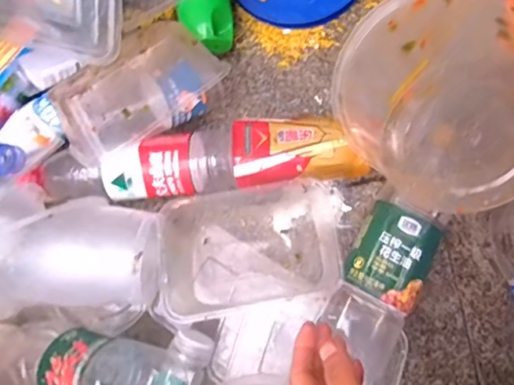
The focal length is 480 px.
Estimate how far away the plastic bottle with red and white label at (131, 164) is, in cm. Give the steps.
Edge pixels: (20, 179), (231, 152)
True size ≈ 21.9 cm
Size in the image = √((231 − 20)² + (179 − 152)²) = 213 px
Distance from the camera = focal length × true size / size in the image = 480 × 21.9 / 213 = 49.4 cm
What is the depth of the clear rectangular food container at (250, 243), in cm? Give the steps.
Edge pixels: (160, 266), (338, 236)
True size ≈ 18.2 cm
Size in the image = √((338 − 160)² + (266 − 236)²) = 181 px
Distance from the camera = focal length × true size / size in the image = 480 × 18.2 / 181 = 48.3 cm
